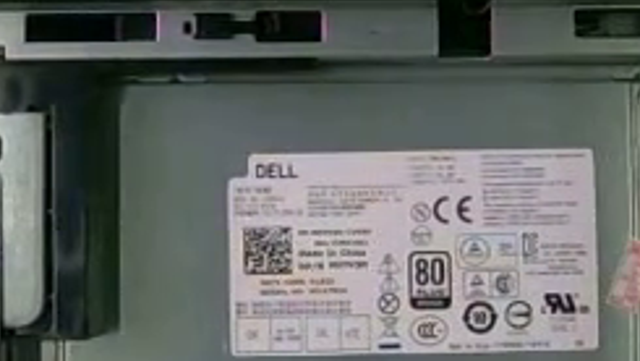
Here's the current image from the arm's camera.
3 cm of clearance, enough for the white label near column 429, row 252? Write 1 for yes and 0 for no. 0
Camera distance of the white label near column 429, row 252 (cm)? 21.9 cm.
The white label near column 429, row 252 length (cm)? 7.7 cm.
